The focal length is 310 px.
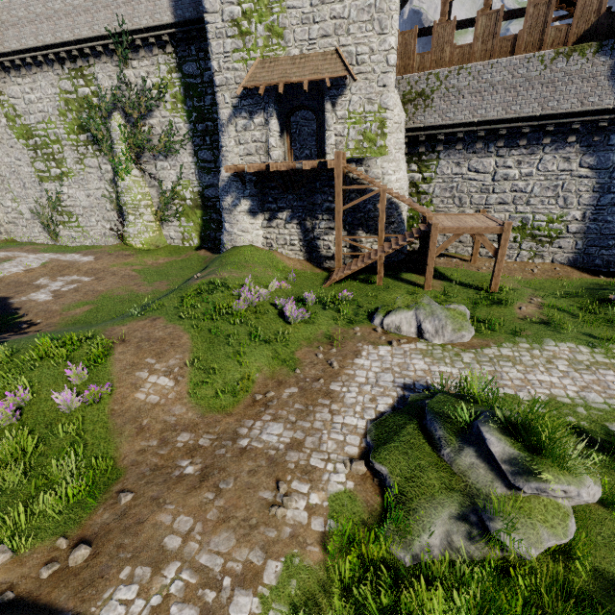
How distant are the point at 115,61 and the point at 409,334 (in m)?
25.7

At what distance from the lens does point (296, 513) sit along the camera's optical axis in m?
5.84

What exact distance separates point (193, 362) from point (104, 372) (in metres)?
2.54

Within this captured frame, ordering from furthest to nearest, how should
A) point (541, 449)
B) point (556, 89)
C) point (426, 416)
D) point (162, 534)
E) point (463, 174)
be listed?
point (463, 174)
point (556, 89)
point (426, 416)
point (541, 449)
point (162, 534)

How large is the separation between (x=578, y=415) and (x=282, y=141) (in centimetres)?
1848

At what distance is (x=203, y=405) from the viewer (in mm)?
8609

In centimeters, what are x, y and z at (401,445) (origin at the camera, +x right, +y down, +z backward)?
(206, 303, -676)

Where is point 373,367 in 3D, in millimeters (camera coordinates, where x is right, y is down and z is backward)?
(2189, 1997, -10227)

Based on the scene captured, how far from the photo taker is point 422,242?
1808 centimetres

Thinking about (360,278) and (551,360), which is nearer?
(551,360)

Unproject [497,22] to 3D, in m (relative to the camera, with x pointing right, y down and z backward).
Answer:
(9.21, -13.83, -14.93)

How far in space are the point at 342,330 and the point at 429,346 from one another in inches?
131

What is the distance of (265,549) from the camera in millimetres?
5207

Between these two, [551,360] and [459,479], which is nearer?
[459,479]

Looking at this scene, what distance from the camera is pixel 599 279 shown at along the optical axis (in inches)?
623

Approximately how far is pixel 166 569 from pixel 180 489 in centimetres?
145

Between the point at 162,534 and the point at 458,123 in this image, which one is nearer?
the point at 162,534

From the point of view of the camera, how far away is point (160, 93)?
67.6 ft

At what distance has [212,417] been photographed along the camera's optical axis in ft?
27.0

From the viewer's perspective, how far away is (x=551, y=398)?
855cm

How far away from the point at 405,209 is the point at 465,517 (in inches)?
644

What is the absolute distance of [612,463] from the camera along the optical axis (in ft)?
21.9

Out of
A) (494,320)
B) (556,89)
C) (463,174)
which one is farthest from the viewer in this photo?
(463,174)
